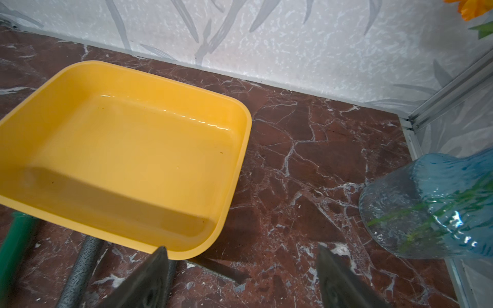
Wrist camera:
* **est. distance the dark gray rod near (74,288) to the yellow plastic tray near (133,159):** 17.8 cm.
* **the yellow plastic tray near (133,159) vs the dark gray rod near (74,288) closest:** The dark gray rod.
